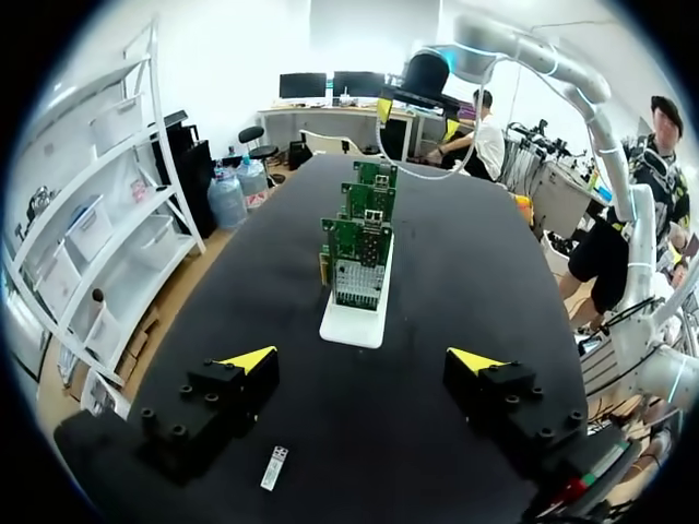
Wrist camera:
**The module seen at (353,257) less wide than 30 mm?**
No.

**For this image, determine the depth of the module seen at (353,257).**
Approximately 0.221 m.

